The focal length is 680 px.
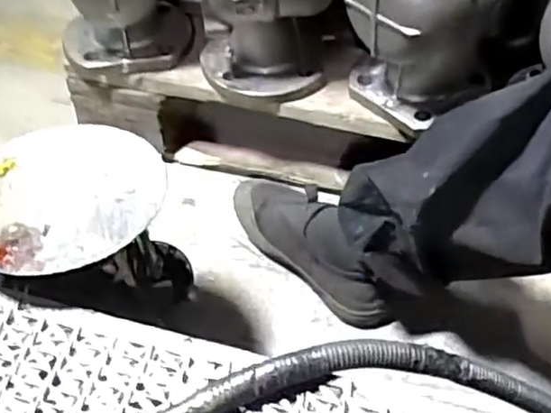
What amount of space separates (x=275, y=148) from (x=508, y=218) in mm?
467

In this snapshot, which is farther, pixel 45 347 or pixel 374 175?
pixel 374 175

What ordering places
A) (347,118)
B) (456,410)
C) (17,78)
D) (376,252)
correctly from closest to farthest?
(456,410)
(376,252)
(347,118)
(17,78)

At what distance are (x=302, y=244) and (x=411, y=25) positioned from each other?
25.9 centimetres

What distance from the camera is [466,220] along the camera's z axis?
53.6 centimetres

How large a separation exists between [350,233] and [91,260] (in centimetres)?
25.7

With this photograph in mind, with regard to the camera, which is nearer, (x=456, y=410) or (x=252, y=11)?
(x=456, y=410)

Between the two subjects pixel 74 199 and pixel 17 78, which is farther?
pixel 17 78

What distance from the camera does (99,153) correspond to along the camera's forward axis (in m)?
0.574

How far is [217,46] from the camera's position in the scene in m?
0.848

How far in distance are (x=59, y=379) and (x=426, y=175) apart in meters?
0.314

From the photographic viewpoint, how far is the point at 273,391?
1.496 ft

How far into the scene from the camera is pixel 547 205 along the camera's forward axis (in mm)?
439

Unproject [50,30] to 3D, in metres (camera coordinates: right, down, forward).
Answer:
(-0.362, -0.284, 1.103)

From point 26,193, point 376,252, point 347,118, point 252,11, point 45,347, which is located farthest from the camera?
point 347,118

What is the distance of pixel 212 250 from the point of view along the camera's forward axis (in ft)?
2.731

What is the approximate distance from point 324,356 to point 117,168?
233 millimetres

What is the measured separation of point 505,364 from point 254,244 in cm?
31.6

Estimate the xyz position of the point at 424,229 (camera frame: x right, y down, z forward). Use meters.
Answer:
(0.122, 0.019, 0.553)

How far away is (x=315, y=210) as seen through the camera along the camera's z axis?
29.10 inches

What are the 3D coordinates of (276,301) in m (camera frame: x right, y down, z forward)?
(0.001, 0.109, 0.778)

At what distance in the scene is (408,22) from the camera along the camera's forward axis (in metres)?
0.649

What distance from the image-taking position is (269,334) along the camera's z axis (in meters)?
0.745
